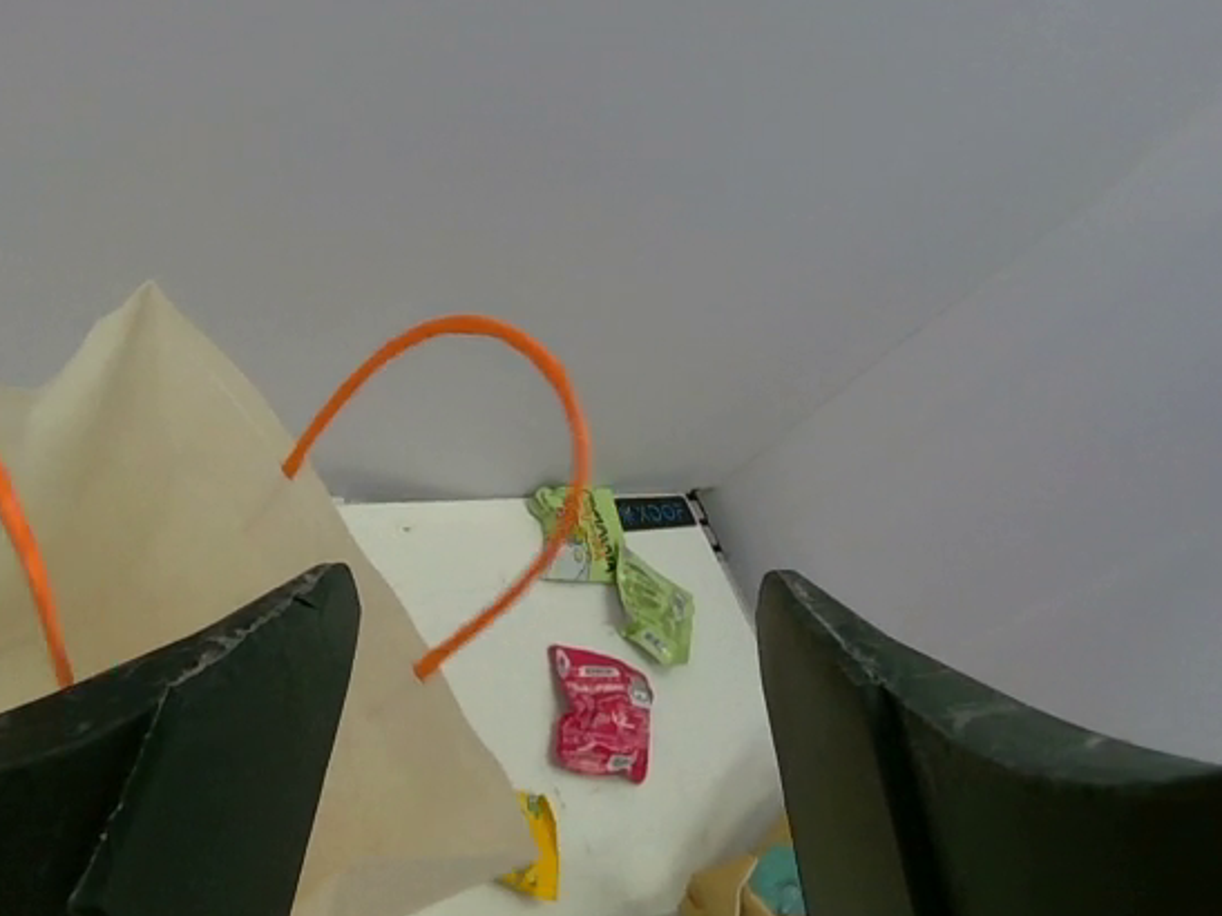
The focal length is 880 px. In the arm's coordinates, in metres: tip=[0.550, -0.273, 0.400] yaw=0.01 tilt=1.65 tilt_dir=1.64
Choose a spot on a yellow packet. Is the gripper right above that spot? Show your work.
Yellow packet: at (543, 883)
Spot straight below the gripper: below the image
Gap right in the image ≈ 0.230 m
Gap up in the image ≈ 0.110 m
Image right, in the arm's axes = (cos(yaw), sin(yaw)) = (cos(0.01), sin(0.01)) = (1.000, 0.010)
Image up, in the arm's axes = (-sin(yaw), cos(yaw)) = (-0.010, 1.000)
Move = gap right × image right + gap up × image up = 0.230 × (1.000, 0.010) + 0.110 × (-0.010, 1.000) = (0.229, 0.112) m
Target = tip + move = (0.550, -0.273) + (0.229, 0.112) = (0.779, -0.161) m
Distance to move = √(0.229² + 0.112²) = 0.255 m
Lined up (within 0.02 m)? 0.255 ≥ 0.02, so no
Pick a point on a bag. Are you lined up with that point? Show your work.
Bag: at (161, 503)
Spot straight below the gripper: below the image
Gap right in the image ≈ -0.057 m
Gap up in the image ≈ 0.095 m
Image right, in the arm's axes = (cos(yaw), sin(yaw)) = (cos(0.01), sin(0.01)) = (1.000, 0.010)
Image up, in the arm's axes = (-sin(yaw), cos(yaw)) = (-0.010, 1.000)
Move = gap right × image right + gap up × image up = -0.057 × (1.000, 0.010) + 0.095 × (-0.010, 1.000) = (-0.058, 0.094) m
Target = tip + move = (0.550, -0.273) + (-0.058, 0.094) = (0.492, -0.179) m
Distance to move = √((-0.058)² + 0.094²) = 0.110 m
Lined up (within 0.02 m)? 0.110 ≥ 0.02, so no
